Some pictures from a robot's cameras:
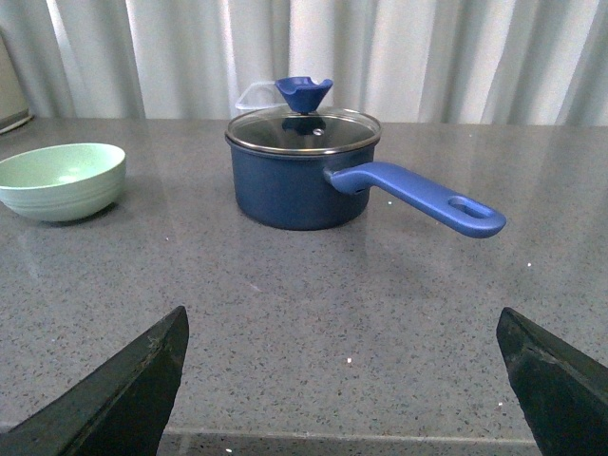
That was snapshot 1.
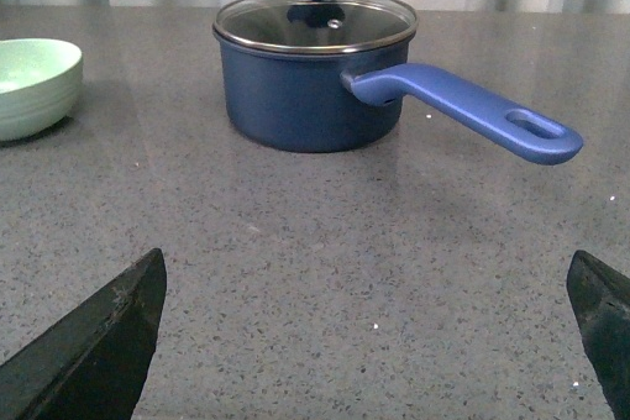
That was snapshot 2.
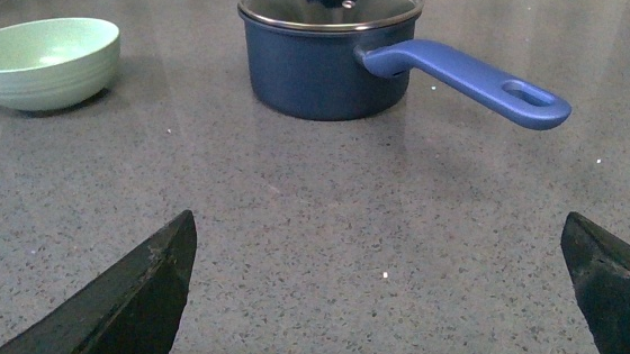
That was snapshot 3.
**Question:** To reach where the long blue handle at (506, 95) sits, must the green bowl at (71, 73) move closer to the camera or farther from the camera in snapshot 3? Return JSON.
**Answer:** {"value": "closer"}

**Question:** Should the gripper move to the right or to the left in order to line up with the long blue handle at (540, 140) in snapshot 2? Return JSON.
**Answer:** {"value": "right"}

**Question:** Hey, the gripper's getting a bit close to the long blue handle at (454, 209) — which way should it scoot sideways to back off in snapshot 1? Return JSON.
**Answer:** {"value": "left"}

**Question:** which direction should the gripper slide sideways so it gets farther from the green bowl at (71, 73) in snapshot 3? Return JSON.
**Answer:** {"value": "right"}

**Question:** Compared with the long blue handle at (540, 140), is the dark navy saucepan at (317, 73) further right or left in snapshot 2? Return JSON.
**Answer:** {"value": "left"}

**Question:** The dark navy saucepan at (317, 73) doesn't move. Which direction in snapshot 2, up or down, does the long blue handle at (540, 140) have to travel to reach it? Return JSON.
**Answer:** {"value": "up"}

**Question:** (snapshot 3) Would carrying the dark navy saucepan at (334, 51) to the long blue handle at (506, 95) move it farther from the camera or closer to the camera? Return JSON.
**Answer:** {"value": "closer"}

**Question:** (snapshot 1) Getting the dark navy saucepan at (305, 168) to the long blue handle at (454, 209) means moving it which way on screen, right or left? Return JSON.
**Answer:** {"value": "right"}

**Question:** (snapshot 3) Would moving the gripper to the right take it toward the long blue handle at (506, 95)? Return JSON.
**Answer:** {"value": true}

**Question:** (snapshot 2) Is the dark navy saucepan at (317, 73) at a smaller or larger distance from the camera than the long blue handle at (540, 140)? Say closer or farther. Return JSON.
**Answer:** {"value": "farther"}

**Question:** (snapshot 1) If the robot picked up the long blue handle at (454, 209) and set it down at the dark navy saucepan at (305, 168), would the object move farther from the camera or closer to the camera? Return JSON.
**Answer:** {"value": "farther"}

